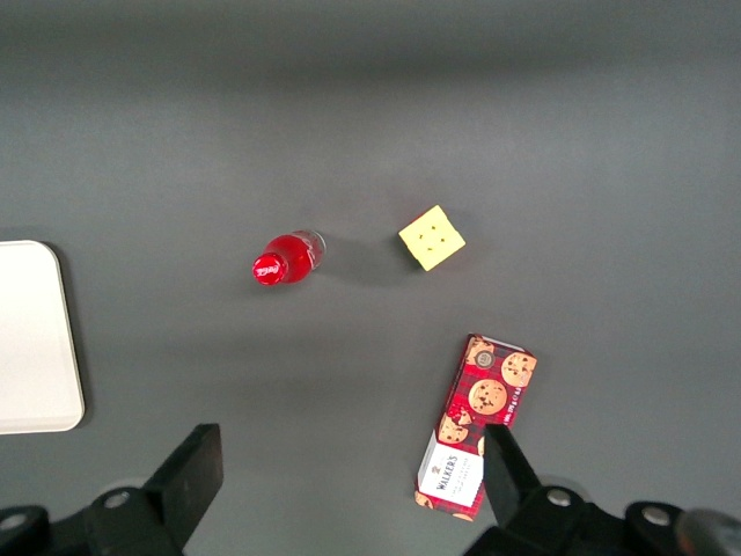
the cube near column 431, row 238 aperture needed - 5.6 cm
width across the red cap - 2.8 cm
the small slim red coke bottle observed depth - 43.3 cm
